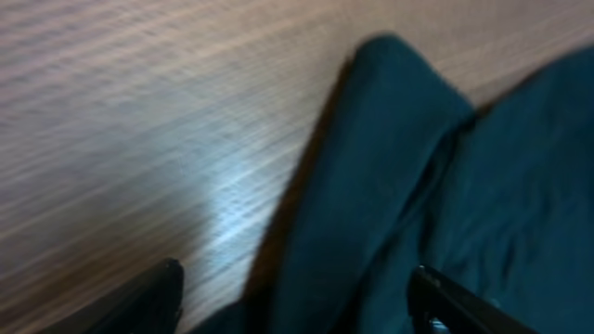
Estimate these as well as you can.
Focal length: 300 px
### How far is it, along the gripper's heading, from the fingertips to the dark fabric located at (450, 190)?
About 6.2 cm along the axis.

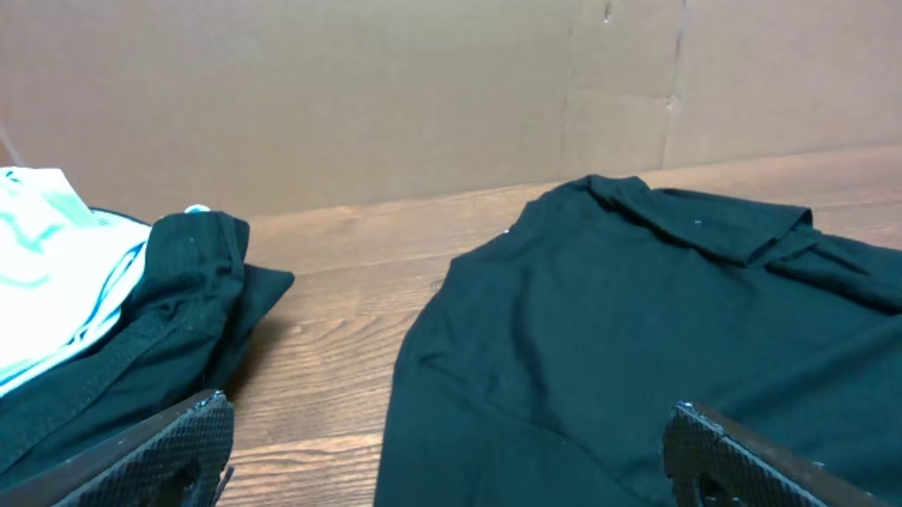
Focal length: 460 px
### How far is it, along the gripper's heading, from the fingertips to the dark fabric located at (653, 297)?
About 25.0 cm along the axis.

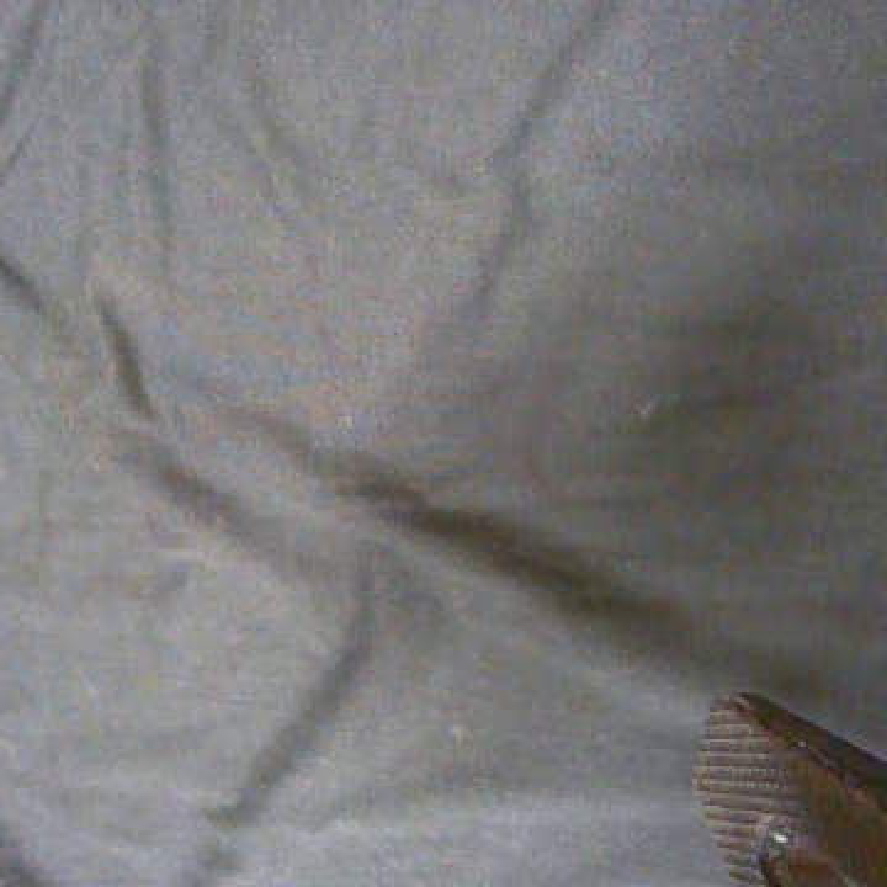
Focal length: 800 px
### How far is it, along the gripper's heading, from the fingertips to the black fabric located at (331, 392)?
About 12.7 cm along the axis.

